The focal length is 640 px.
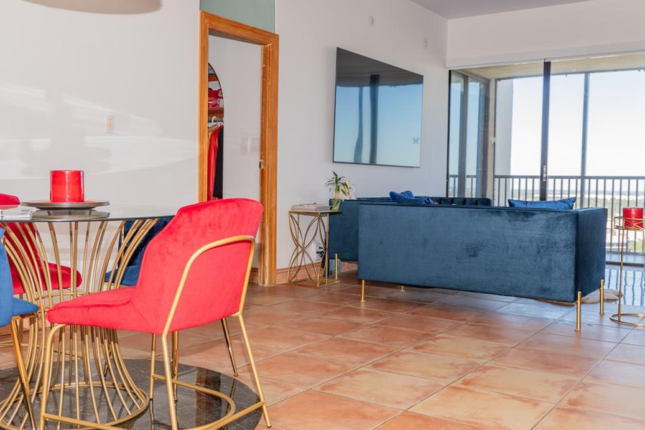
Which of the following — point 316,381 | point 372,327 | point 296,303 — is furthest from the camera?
point 296,303

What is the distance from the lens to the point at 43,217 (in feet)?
6.89

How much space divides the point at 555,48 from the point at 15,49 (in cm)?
625

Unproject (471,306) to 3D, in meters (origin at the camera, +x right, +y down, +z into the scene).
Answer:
(1.12, 0.69, 4.85)

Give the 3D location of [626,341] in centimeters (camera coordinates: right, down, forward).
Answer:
(179, 74, 381)

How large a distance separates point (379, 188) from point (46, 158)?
13.1ft

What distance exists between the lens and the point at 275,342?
3604 mm

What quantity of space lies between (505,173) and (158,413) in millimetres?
6915

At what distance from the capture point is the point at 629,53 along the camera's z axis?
7399 mm

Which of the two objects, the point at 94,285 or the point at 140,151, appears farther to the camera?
the point at 140,151

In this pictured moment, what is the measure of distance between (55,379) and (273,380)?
100 centimetres

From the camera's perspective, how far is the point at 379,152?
6.98 meters

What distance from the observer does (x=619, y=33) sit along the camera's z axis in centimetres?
741

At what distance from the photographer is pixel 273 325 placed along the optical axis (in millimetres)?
4050

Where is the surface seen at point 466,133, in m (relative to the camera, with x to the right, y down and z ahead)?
(1.94, -1.10, 8.71)

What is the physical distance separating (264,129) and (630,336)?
3252 millimetres

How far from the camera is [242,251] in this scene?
2.21 metres

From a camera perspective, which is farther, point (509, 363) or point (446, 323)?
point (446, 323)

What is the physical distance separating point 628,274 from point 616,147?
171 cm

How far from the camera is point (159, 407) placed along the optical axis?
2.57 m

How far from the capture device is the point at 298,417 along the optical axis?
2.47 metres

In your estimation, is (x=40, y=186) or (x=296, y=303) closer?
(x=40, y=186)

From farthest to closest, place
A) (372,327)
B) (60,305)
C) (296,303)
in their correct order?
(296,303) → (372,327) → (60,305)
